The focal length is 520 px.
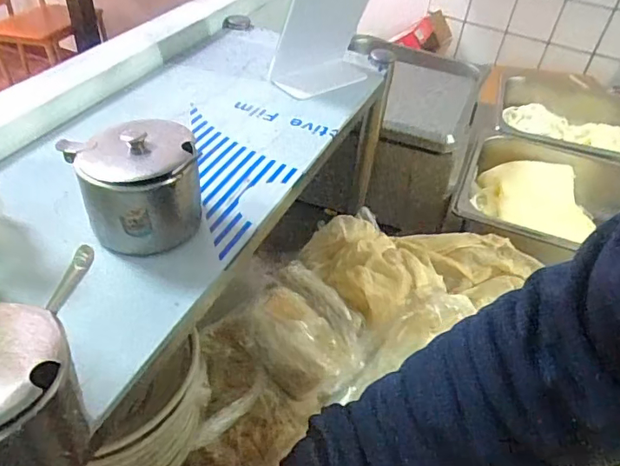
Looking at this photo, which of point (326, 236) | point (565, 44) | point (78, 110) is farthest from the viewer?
point (565, 44)

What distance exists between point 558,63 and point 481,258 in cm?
126.5

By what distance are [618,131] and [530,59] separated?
0.785 m

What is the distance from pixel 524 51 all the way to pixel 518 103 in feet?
2.394

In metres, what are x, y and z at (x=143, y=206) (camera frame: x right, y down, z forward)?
(-0.114, -0.018, 0.358)

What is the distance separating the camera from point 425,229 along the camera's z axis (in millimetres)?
850

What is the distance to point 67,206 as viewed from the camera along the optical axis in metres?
0.424

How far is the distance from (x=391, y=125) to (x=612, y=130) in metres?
0.582

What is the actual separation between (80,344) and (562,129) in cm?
101.2

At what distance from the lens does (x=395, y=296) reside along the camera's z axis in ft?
2.037

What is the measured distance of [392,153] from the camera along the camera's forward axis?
775 millimetres

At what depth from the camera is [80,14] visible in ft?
7.577

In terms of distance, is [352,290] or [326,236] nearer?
[352,290]

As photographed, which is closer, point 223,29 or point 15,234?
point 15,234

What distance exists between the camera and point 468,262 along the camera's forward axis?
0.737 meters

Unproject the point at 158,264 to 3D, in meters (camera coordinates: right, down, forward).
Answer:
(-0.110, 0.023, 0.379)

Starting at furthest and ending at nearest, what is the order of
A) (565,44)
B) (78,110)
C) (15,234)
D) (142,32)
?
1. (565,44)
2. (142,32)
3. (78,110)
4. (15,234)

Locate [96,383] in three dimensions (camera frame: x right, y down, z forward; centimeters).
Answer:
(-12.5, 8.9, 30.8)

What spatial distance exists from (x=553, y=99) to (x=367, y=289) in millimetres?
742

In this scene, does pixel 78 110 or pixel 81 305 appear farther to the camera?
pixel 78 110

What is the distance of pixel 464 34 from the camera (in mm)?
1746

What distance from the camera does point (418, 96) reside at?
0.803 metres

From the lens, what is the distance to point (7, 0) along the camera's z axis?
2.254 metres
